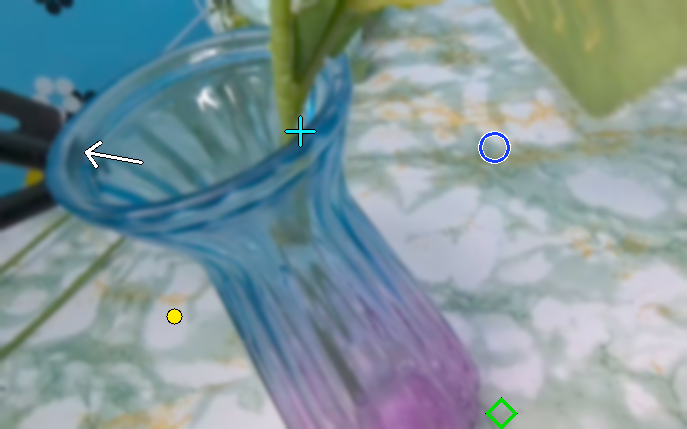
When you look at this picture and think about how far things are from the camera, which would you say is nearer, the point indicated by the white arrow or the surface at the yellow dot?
The point indicated by the white arrow

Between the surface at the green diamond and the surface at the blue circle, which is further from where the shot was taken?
The surface at the blue circle

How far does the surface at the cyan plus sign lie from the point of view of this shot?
0.206 meters

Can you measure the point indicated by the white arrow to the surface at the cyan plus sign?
0.082 meters

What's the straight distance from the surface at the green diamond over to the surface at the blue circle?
0.249 meters

